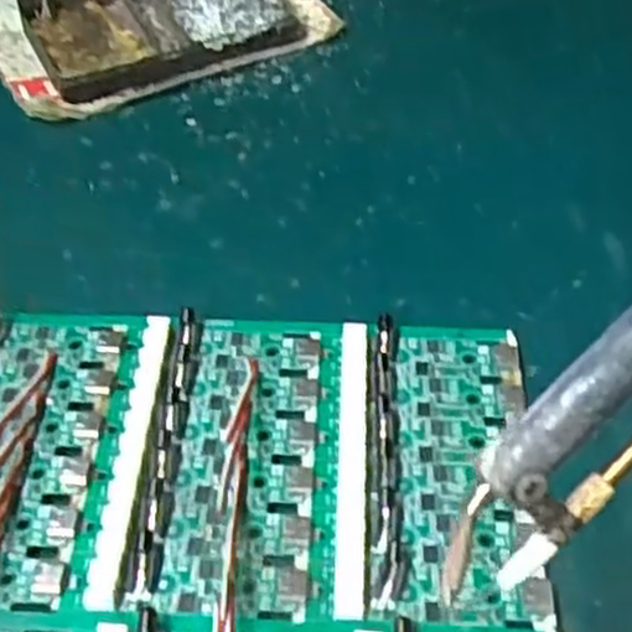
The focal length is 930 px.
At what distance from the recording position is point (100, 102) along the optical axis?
0.389 metres

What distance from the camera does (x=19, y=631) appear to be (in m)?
0.240

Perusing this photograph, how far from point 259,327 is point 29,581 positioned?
105 millimetres

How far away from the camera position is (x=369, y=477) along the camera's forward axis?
268mm

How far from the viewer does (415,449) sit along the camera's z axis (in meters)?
0.276

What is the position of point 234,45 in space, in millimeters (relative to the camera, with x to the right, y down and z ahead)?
(-35, -118, 405)

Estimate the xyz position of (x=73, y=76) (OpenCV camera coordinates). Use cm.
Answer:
(-10.0, -9.9, 38.4)

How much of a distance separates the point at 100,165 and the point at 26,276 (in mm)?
65

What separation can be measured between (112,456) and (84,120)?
0.552 feet

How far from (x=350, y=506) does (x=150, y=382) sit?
0.073 m

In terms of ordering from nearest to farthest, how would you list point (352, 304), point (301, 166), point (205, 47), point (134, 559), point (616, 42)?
point (134, 559) → point (352, 304) → point (301, 166) → point (205, 47) → point (616, 42)

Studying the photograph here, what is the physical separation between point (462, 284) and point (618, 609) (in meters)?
0.121

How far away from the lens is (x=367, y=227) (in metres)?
0.344

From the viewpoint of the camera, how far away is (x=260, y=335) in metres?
0.306

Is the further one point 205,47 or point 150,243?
point 205,47

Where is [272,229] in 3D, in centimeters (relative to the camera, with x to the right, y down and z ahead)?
(-1.6, -3.2, 34.6)

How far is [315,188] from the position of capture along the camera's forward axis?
358 mm

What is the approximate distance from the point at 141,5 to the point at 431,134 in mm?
152

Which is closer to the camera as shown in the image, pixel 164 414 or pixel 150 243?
pixel 164 414

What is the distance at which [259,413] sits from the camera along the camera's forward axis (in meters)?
0.285

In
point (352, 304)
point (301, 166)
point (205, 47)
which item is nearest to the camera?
point (352, 304)

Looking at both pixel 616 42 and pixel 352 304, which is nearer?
pixel 352 304

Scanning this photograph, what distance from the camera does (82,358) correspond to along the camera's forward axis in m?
0.299
